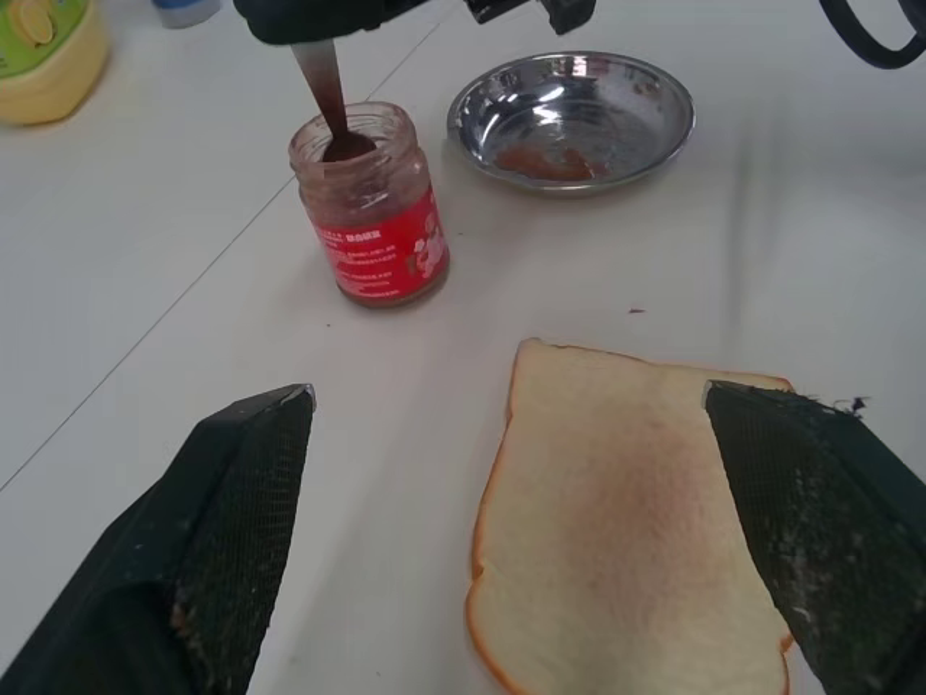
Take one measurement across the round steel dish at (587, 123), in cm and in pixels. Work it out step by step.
True size ≈ 13.7 cm
Edges: (447, 123), (693, 123)
Size in the image = 693 − 447 = 246 px
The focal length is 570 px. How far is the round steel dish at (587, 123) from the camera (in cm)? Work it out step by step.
Depth = focal length × true size ÷ size in the image = 570 × 13.7 ÷ 246 = 31.7 cm
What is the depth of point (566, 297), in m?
0.26
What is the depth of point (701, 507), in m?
0.18
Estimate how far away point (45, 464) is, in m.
0.23
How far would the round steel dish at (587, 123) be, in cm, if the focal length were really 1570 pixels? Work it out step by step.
Depth = focal length × true size ÷ size in the image = 1570 × 13.7 ÷ 246 = 87.4 cm
